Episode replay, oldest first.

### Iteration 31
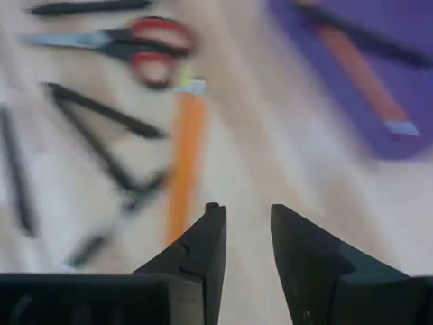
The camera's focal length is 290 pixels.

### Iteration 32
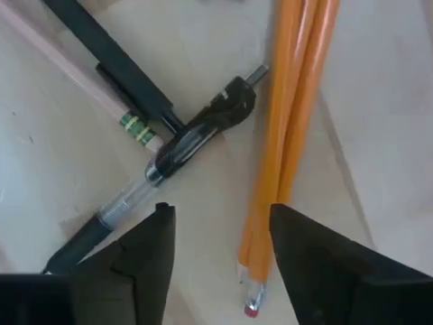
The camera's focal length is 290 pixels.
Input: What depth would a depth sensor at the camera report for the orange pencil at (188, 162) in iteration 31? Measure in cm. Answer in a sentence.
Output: The distance between the lens and the orange pencil at (188, 162) in iteration 31 is 27.9 centimetres.
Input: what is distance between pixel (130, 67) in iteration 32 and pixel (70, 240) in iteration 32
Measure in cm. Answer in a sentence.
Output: Measured point to point, pixel (130, 67) in iteration 32 and pixel (70, 240) in iteration 32 are 8.5 centimetres apart.
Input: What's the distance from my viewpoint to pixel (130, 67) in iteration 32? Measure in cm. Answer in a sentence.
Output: The distance between the lens and pixel (130, 67) in iteration 32 is 11.5 centimetres.
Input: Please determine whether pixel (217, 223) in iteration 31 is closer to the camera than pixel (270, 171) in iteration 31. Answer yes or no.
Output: Yes
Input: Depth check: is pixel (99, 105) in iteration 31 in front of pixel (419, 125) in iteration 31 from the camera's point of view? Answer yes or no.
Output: No
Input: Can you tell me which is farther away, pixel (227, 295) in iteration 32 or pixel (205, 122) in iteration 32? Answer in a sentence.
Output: Between pixel (227, 295) in iteration 32 and pixel (205, 122) in iteration 32, the more distant from the lens is pixel (227, 295) in iteration 32.
